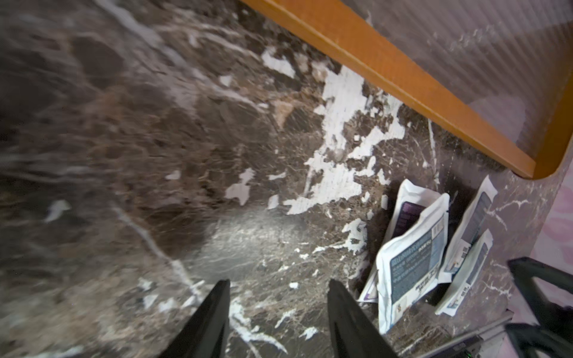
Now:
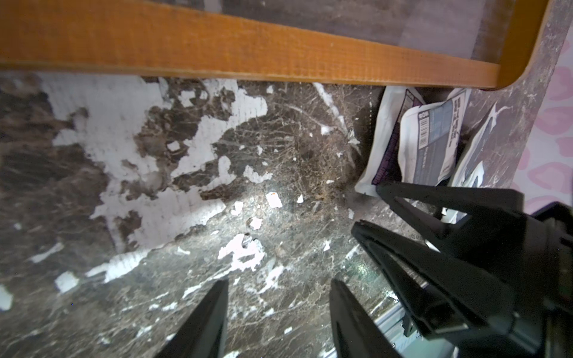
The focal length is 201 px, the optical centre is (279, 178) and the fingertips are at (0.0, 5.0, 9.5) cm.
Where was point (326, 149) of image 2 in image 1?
[421, 178]
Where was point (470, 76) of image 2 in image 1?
[519, 161]
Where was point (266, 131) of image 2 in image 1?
[398, 150]
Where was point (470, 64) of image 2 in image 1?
[520, 152]
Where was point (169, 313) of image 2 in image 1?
[300, 262]
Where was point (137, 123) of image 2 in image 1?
[348, 116]
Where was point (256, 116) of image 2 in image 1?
[397, 137]
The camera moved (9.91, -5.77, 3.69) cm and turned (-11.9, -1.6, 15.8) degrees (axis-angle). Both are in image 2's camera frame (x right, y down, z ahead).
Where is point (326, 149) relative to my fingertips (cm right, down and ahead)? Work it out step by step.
Match in image 1: (421, 178)
Lens distortion: small
Corrected for the turn = (421, 178) rotated by (11.9, 1.6, -15.8) degrees = (424, 93)
Disparity in x = 424 - 326 = 98 px
Pixels from centre = 424 - 279 = 145 px
Depth = (focal length * move right - pixels from centre * move ahead) / disparity = (201 * 9.91 - 145 * 3.69) / 98 = (1991.91 - 535.05) / 98 = 1456.86 / 98 = 14.9 cm
Right of the camera ~ 3.4 cm
Down from the camera ~ -2.0 cm
From the fingertips = (right, down, depth) - fingertips = (3.4, -2.0, 14.9) - (0.0, 5.0, 9.5) = (3.4, -7.0, 5.4) cm
If I closed now, would that point be between the fingertips? no
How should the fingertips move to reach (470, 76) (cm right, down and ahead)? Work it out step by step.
Match in image 1: (519, 161)
Lens distortion: small
Corrected for the turn = (519, 161) rotated by (11.9, 1.6, -15.8) degrees = (532, 42)
Disparity in x = 532 - 470 = 62 px
Pixels from centre = 532 - 279 = 253 px
Depth = (focal length * move right - pixels from centre * move ahead) / disparity = (201 * 9.91 - 253 * 3.69) / 62 = (1991.91 - 933.57) / 62 = 1058.34 / 62 = 17.1 cm
Right of the camera ~ 16.3 cm
Down from the camera ~ -8.2 cm
From the fingertips = (right, down, depth) - fingertips = (16.3, -8.2, 17.1) - (0.0, 5.0, 9.5) = (16.3, -13.2, 7.6) cm
If I closed now, would that point be between the fingertips? no
